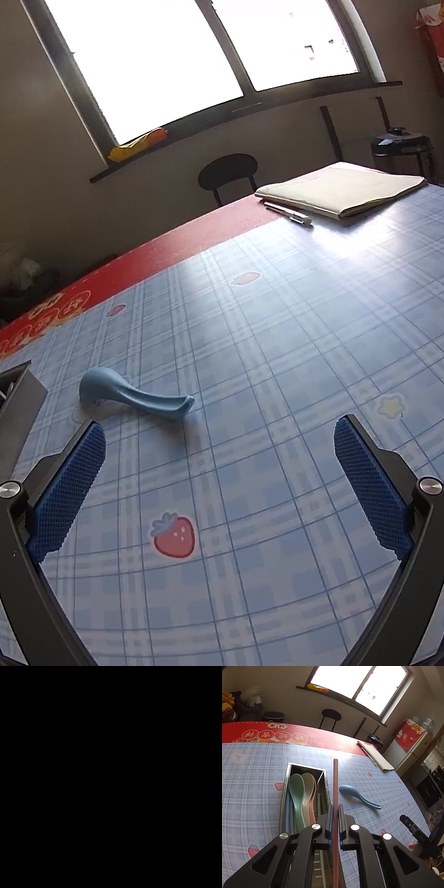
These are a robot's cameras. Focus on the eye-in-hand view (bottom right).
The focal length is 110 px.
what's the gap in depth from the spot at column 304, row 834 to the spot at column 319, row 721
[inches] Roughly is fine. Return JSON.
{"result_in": 43}
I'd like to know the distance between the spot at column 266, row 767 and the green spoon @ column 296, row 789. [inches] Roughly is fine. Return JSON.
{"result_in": 5}
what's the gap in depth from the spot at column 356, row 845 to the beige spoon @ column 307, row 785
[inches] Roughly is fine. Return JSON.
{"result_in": 7}
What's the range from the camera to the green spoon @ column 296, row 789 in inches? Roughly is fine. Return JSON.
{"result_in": 8}
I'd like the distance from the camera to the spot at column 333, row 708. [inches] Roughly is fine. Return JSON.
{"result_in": 44}
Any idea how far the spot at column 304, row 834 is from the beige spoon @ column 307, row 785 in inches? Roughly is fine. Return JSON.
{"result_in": 7}
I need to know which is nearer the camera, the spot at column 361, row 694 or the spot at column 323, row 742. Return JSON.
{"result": "spot at column 323, row 742"}
